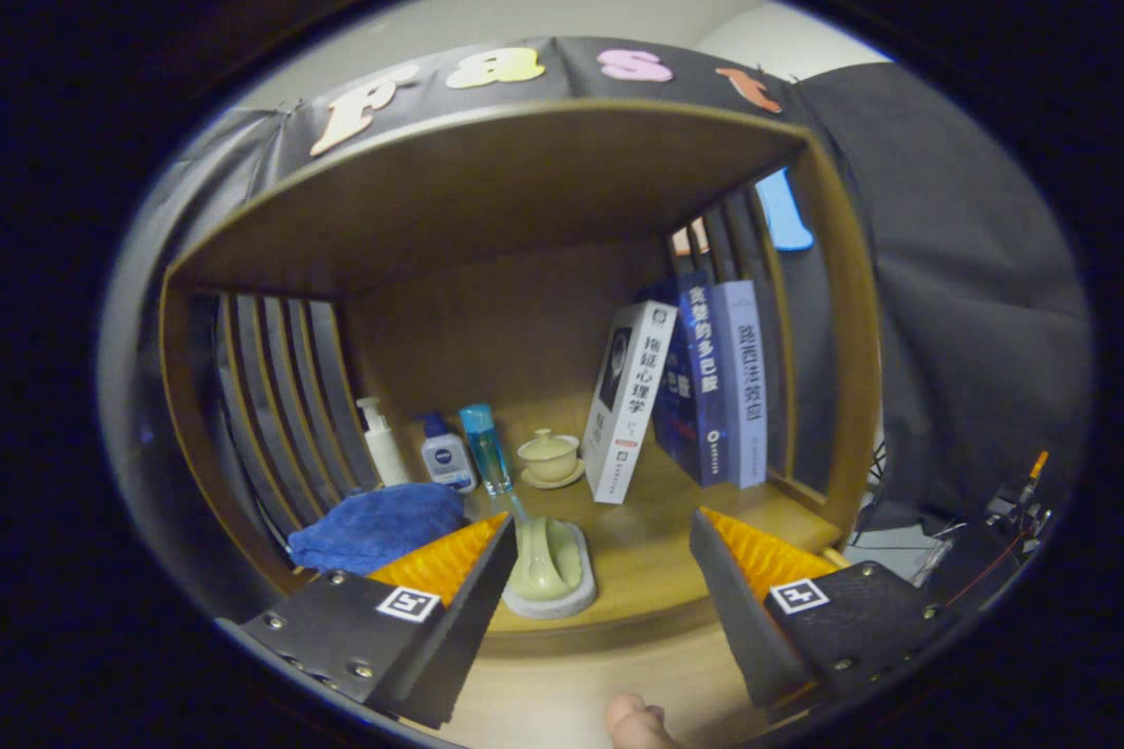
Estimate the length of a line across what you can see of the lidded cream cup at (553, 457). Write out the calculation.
True span ≈ 7.8 cm
Opposite edges: (518, 463), (578, 454)
Span in the image = √((578 − 518)² + (463 − 454)²) = 61 px
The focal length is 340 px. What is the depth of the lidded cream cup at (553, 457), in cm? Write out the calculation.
Depth = focal length × true span / span in the image = 340 × 7.8 / 61 = 43.5 cm
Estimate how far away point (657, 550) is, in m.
0.279
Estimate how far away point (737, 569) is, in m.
0.088
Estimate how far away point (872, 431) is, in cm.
19.5
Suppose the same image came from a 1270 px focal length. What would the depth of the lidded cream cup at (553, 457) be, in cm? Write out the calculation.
Depth = focal length × true span / span in the image = 1270 × 7.8 / 61 = 162.4 cm
